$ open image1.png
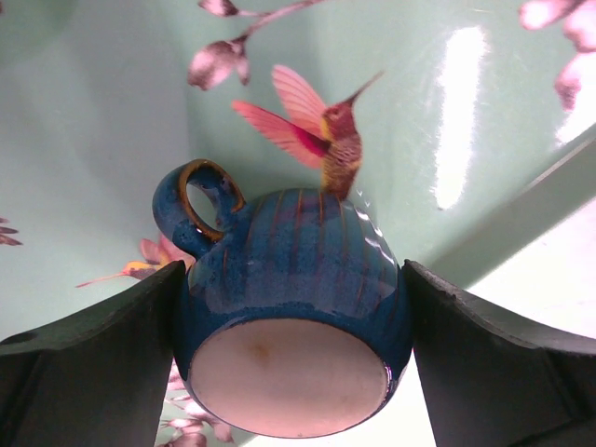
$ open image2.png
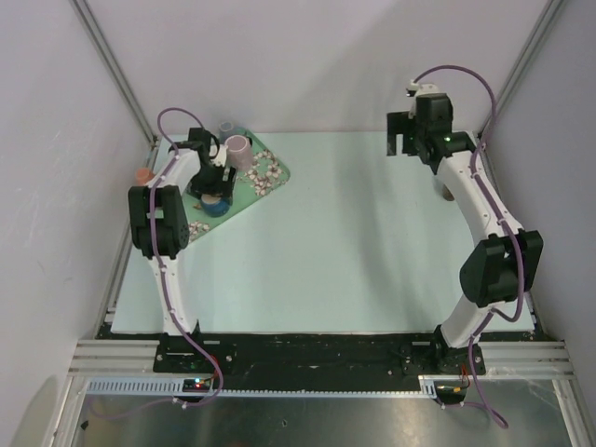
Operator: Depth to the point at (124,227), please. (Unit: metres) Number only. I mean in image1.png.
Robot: 0.159
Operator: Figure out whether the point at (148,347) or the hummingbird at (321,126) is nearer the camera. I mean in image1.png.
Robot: point at (148,347)
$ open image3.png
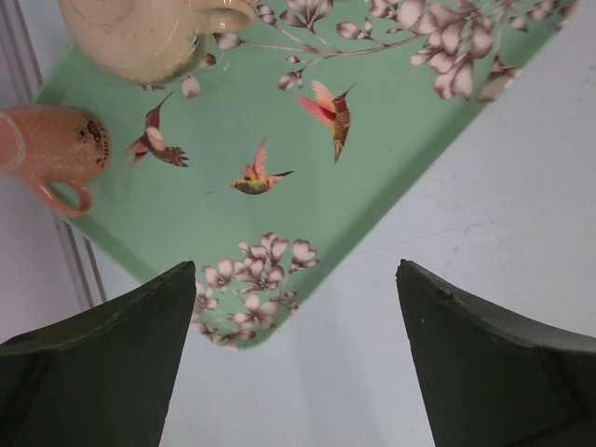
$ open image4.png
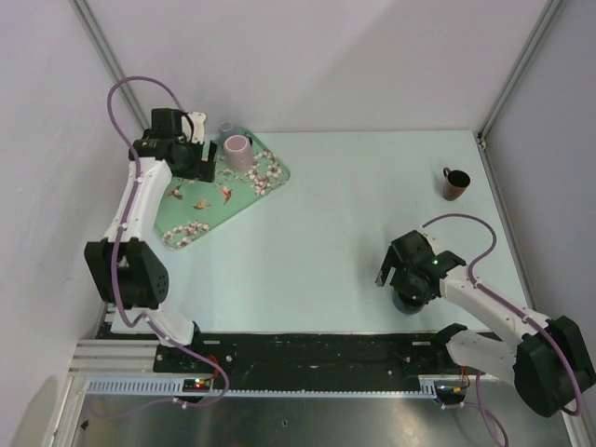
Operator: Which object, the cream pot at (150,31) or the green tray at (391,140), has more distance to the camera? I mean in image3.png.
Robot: green tray
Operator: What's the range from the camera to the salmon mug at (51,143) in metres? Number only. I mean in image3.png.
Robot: 0.279
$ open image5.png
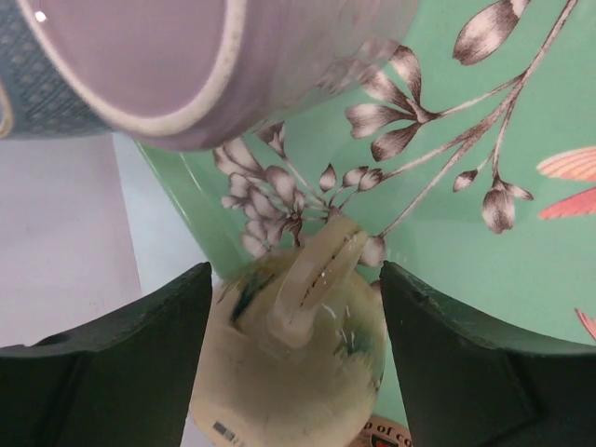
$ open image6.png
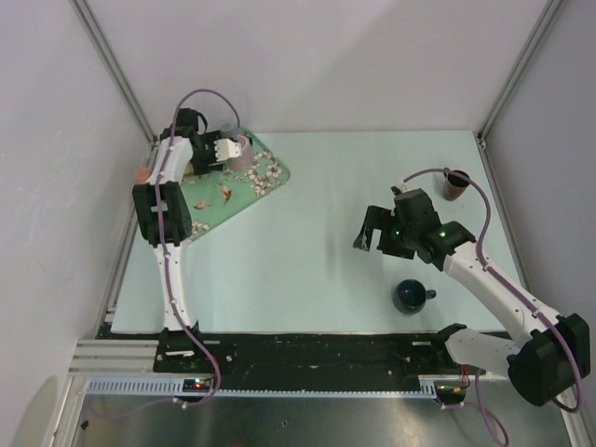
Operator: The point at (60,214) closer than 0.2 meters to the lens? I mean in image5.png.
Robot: no
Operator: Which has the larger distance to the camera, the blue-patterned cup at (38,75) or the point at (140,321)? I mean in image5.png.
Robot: blue-patterned cup at (38,75)
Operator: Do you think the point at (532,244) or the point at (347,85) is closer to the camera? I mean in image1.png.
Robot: point at (347,85)
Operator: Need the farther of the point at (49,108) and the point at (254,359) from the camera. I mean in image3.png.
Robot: point at (254,359)
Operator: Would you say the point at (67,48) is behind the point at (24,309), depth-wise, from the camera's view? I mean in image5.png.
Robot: no
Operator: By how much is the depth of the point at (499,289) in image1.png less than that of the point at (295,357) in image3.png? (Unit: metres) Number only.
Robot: 0.181
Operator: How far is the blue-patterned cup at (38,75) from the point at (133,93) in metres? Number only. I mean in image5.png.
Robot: 0.056
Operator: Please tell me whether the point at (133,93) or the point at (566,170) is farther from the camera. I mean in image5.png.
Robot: point at (566,170)
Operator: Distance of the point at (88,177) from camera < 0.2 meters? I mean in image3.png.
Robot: no
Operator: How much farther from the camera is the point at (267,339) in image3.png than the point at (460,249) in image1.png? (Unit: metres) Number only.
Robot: 0.180
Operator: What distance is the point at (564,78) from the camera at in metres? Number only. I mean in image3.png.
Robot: 0.302
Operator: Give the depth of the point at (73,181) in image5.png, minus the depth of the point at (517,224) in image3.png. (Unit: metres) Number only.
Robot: -0.082
